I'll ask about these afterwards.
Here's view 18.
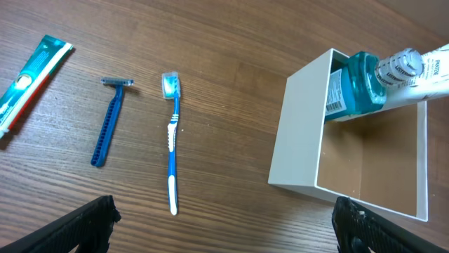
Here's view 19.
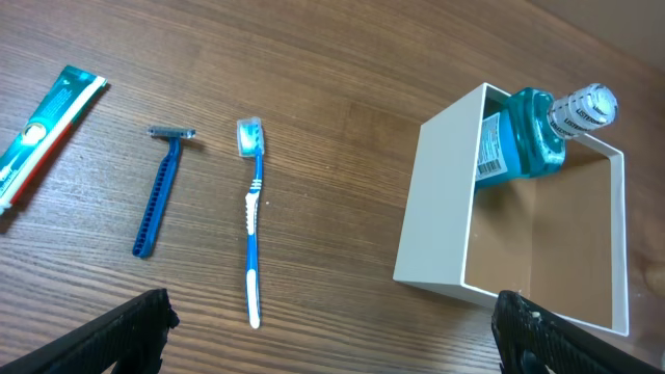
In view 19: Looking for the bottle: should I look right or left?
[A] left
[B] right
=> [B] right
